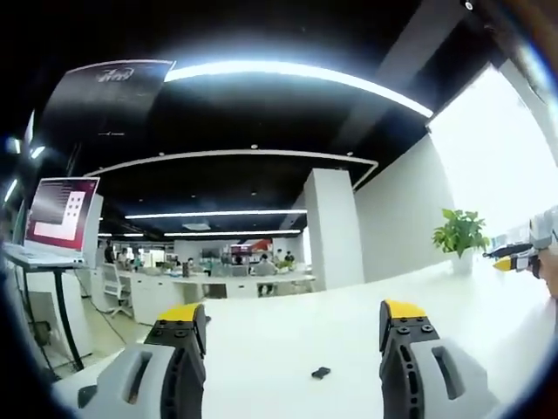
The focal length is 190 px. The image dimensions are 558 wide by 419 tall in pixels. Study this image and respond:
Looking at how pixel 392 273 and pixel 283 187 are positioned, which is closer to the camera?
pixel 392 273

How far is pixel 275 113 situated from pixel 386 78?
1400 mm

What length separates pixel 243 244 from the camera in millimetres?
4809

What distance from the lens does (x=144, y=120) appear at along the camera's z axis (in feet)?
5.302

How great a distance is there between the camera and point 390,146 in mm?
2493

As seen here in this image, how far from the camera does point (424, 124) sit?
72.80 inches

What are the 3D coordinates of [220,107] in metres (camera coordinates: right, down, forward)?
(-0.799, -1.329, 1.799)

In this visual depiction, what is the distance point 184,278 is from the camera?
243.4cm

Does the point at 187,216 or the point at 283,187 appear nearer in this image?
the point at 283,187

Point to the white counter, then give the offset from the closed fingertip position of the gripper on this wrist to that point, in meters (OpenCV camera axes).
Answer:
(288, 340), offset (0.005, 0.237, 0.247)

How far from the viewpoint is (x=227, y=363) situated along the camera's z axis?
0.834 feet

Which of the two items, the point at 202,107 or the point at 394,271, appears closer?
the point at 202,107

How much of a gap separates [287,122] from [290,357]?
94.78 inches

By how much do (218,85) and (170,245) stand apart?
4842 mm

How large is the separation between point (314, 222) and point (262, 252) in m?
1.962

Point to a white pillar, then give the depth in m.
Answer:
(336, 229), 2.872 m

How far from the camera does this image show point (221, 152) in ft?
8.275

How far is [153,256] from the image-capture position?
391.2 centimetres

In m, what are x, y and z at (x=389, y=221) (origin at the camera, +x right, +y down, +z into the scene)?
(1.761, 0.028, 2.846)
